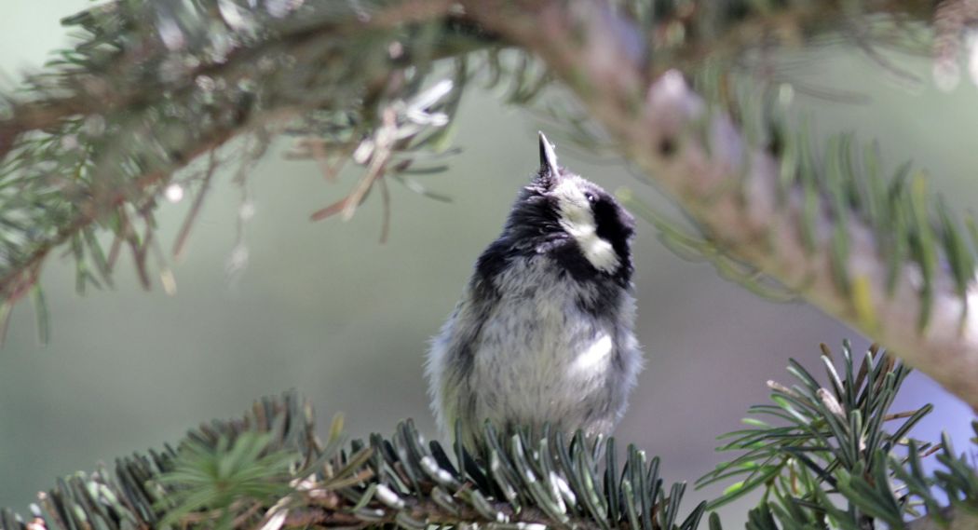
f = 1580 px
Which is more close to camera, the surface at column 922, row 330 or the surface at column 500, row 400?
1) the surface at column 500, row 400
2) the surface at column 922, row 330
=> 2
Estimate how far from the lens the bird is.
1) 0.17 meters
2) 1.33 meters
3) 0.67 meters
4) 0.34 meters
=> 4
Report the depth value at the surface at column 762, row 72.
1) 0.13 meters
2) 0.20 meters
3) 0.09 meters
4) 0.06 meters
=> 2
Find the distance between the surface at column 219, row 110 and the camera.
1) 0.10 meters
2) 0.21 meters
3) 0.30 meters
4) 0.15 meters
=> 2
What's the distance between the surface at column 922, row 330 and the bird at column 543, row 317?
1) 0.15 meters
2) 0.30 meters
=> 1
